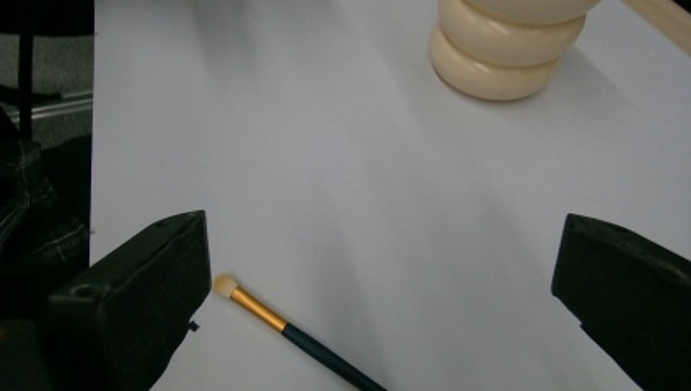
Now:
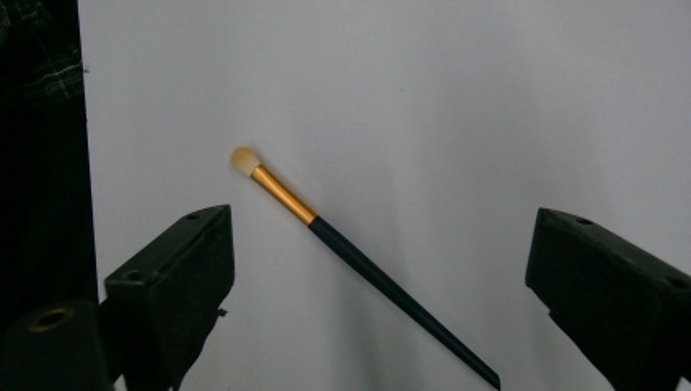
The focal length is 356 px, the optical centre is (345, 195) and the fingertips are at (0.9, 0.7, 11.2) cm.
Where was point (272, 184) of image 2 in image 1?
[249, 301]
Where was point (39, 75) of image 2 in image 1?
[40, 245]
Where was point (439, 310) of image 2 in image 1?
out of view
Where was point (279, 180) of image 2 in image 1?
[255, 297]
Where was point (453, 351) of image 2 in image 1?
out of view
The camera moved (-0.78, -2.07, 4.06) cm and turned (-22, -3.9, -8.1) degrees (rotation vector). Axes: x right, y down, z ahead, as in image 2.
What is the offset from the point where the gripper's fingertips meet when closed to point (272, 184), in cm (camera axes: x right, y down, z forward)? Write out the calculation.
Match in image 1: (249, 301)
Lens distortion: small
Corrected for the turn = (249, 301) rotated by (22, 3.9, 8.1) degrees = (273, 149)
Disparity in y = 149 - 184 = -35 px
Pixels from centre = 149 - 195 = -46 px
Depth = (focal length * move down - pixels from centre * move ahead) / disparity = (356 * (-2.07) - (-46) * 4.06) / (-35) = (-736.92 - (-186.76)) / (-35) = -550.16 / (-35) = 15.7 cm
Right of the camera = (x - centre x) * depth / focal length = (272 - 345) * 15.7 / 356 = -3.2 cm
Down from the camera = (y - centre y) * depth / focal length = (184 - 195) * 15.7 / 356 = -0.5 cm
Offset = (right, down, depth) - fingertips = (-3.2, -0.5, 15.7) - (0.9, 0.7, 11.2) = (-4.1, -1.2, 4.5) cm
Between the fingers? no
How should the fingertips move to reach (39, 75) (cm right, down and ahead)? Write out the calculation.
Match in image 1: (40, 245)
Lens distortion: small
Corrected for the turn = (40, 245) rotated by (22, 3.9, 8.1) degrees = (74, 65)
Disparity in x = 74 - 39 = 35 px
Pixels from centre = 74 - 345 = -271 px
Depth = (focal length * move right - pixels from centre * move ahead) / disparity = (356 * (-0.78) - (-271) * 4.06) / 35 = (-277.68 - (-1100.26)) / 35 = 822.58 / 35 = 23.5 cm
Right of the camera: about -20.4 cm
Down from the camera: about -8.0 cm
Offset = (right, down, depth) - fingertips = (-20.4, -8.0, 23.5) - (0.9, 0.7, 11.2) = (-21.3, -8.7, 12.3) cm
Between the fingers? no
